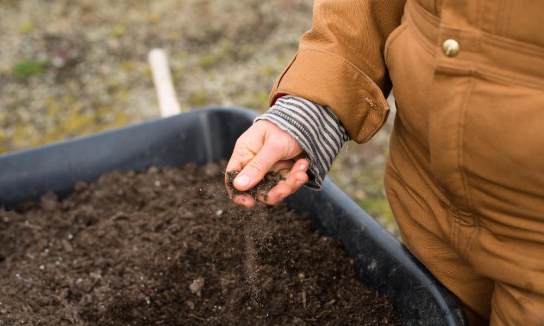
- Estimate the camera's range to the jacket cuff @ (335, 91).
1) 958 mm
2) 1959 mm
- 1)
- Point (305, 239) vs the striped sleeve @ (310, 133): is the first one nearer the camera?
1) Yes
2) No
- 2)
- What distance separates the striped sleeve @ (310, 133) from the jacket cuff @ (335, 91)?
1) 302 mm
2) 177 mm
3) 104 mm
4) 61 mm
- 4)
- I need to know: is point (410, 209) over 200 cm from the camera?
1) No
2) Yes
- 1)
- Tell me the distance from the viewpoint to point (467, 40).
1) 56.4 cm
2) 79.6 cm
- 2)
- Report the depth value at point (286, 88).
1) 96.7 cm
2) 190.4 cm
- 1)
